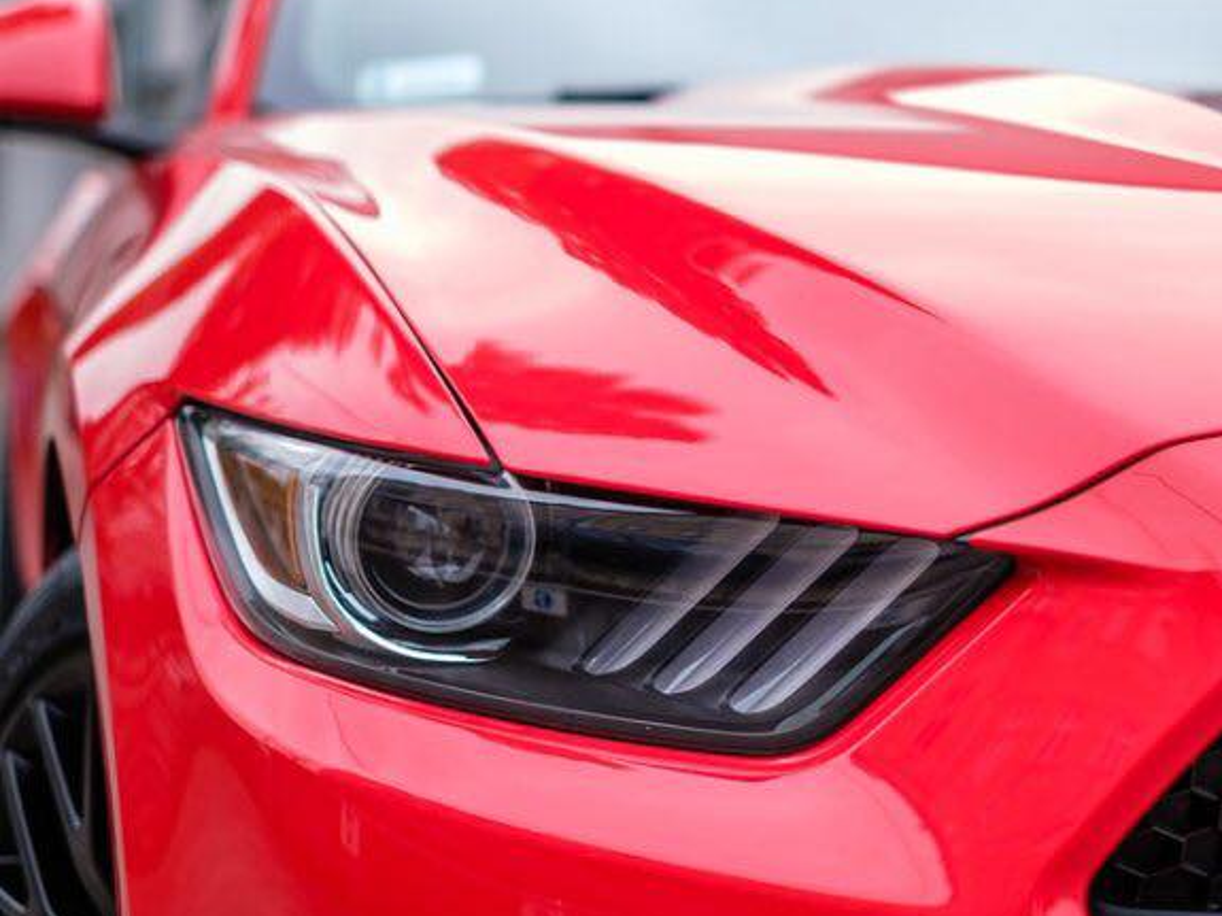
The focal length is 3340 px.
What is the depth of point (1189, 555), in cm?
194.2
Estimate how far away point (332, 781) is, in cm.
194.4
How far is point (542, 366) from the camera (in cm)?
206.5
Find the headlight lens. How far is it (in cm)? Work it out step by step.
Pixel: (570, 594)
Opposite edges: (213, 536), (927, 645)
Span in pixels = √((927 - 213)² + (645 - 536)²) = 722 px
True span ≈ 43.5 cm
Distance = focal length · true span / span in pixels = 3340 · 43.5 / 722 = 201.2 cm
